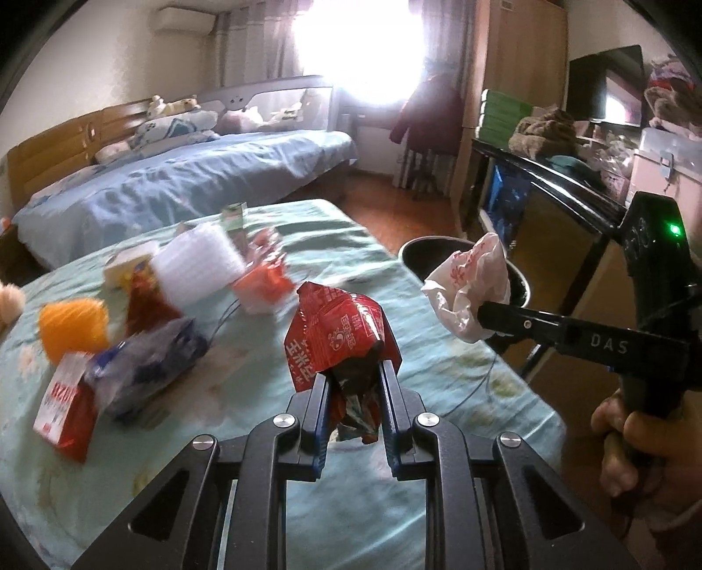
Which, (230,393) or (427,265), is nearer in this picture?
(230,393)

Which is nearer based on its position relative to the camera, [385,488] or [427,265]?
[385,488]

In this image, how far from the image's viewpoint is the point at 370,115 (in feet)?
6.059

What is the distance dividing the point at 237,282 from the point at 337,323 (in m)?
0.112

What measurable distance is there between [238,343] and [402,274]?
0.186 metres

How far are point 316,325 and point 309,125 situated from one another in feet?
6.621

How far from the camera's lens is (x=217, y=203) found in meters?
0.590

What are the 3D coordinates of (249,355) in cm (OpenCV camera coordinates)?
(-8.0, 4.1, 19.2)

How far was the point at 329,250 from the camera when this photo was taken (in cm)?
31.5

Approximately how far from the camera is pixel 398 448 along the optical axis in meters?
0.069

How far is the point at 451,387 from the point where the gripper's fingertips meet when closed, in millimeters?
102

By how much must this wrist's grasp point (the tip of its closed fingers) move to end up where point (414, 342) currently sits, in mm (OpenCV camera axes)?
(51, 1, 95)

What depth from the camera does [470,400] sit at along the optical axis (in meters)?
0.184

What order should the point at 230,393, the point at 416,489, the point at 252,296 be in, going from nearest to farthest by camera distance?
1. the point at 416,489
2. the point at 230,393
3. the point at 252,296

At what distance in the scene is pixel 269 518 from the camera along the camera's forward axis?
0.040 metres

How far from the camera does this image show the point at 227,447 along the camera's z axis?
64mm

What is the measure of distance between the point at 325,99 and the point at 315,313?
2.007 m

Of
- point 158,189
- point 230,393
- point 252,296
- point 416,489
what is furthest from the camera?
point 158,189

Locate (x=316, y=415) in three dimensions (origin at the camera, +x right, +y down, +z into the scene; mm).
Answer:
(-12, 36, 79)

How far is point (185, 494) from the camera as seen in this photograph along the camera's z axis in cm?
4.1

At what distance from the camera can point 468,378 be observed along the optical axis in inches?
7.87

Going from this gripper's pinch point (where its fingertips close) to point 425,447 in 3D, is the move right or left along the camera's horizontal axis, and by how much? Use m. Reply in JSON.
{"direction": "right", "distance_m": 0.020}

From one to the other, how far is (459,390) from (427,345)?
0.165 feet

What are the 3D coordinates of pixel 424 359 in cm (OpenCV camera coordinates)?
(5.6, 4.8, 21.3)

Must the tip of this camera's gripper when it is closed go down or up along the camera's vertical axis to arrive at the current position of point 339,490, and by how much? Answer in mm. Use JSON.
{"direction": "down", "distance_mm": 84}

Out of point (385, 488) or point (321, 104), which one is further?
point (321, 104)

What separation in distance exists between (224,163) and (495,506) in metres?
0.775
